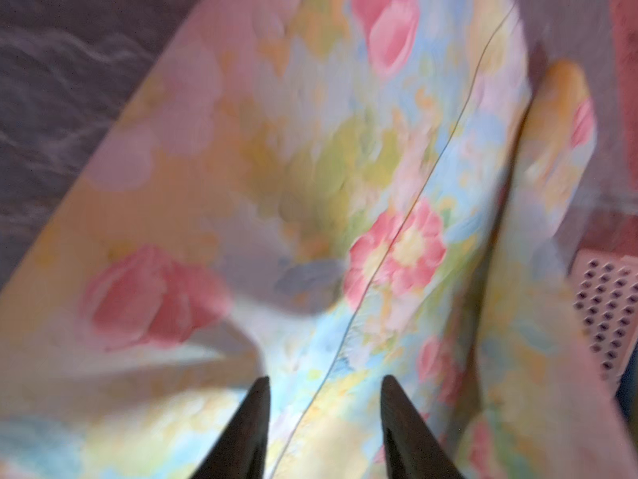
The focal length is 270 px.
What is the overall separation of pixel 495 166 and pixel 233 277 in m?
0.151

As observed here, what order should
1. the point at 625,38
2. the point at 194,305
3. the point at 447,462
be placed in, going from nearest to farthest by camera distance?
the point at 447,462 < the point at 194,305 < the point at 625,38

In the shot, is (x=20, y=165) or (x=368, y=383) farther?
(x=368, y=383)

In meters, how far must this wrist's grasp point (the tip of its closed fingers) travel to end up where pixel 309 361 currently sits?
0.025

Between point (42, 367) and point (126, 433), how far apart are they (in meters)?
0.032

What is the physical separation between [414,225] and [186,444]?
0.407 feet

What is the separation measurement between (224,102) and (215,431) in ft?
0.353

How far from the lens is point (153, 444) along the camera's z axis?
0.093 meters

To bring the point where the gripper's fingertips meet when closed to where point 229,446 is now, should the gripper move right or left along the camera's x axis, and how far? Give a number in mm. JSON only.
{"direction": "left", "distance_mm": 25}

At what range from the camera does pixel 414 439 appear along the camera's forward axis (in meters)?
0.066

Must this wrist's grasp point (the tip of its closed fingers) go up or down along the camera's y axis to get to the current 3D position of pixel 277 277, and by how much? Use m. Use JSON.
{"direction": "up", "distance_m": 0.037}

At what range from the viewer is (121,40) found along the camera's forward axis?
0.226 feet

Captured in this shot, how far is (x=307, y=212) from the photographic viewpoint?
0.091 m

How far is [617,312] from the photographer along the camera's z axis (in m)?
0.345

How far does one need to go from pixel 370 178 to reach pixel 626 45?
426 mm

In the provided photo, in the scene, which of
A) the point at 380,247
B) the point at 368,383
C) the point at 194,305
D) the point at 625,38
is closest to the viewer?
the point at 194,305

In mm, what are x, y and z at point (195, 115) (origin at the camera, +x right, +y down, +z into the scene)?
(-34, -32, 74)

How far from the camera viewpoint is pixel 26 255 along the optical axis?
69 mm

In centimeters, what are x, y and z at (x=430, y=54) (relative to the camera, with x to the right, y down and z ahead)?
(4.6, -7.1, 10.8)

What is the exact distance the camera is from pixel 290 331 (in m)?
0.108

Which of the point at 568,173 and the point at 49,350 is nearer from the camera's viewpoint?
the point at 49,350

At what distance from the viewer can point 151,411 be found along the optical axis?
0.089 m

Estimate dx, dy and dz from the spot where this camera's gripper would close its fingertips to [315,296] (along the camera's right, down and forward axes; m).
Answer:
(-0.004, -0.029, 0.011)

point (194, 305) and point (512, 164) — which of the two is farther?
point (512, 164)

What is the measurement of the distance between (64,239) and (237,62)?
0.202 feet

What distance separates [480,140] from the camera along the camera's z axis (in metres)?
0.138

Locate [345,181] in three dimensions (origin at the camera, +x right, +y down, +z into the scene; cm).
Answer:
(0.9, -1.9, 9.5)
